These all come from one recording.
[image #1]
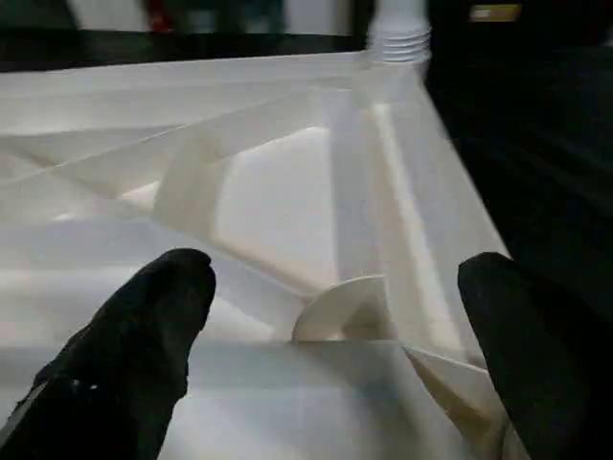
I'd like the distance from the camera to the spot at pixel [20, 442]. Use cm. 5.0
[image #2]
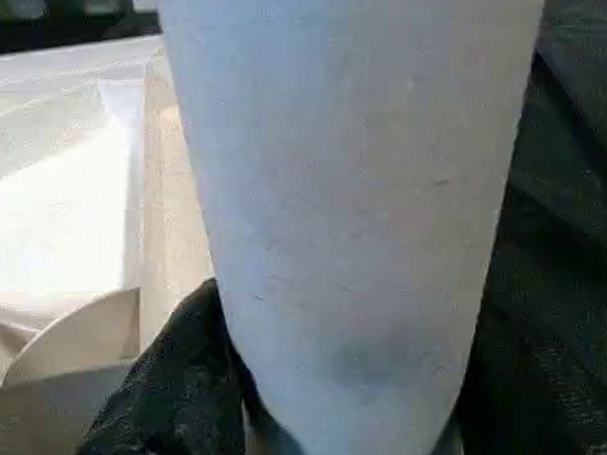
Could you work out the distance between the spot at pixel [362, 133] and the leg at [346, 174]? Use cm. 0.5
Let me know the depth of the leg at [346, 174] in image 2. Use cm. 5.5
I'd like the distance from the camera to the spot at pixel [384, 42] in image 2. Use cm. 4.8
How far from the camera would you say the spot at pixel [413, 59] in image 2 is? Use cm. 4.9
